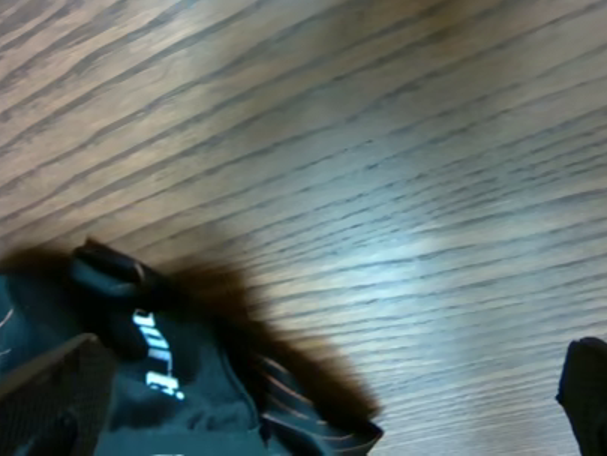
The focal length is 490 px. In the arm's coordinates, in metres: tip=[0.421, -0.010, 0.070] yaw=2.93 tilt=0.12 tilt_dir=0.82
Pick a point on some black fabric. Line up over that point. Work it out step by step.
Black fabric: at (185, 408)
Going straight down, the gripper lands at: (351, 173)
Offset right in the picture ≈ -0.059 m
Offset up in the picture ≈ -0.086 m
Picture right, in the arm's axes = (cos(yaw), sin(yaw)) = (cos(2.93), sin(2.93)) = (-0.978, 0.210)
Picture up, in the arm's axes = (-sin(yaw), cos(yaw)) = (-0.210, -0.978)
Move = offset right × picture right + offset up × picture up = -0.059 × (-0.978, 0.210) + (-0.086) × (-0.210, -0.978) = (0.076, 0.072) m
Goal = tip + move = (0.421, -0.010) + (0.076, 0.072) = (0.497, 0.062) m
Distance to move = √(0.076² + 0.072²) = 0.105 m
Lined up before the move (within 0.02 m)? 0.105 ≥ 0.02, so no
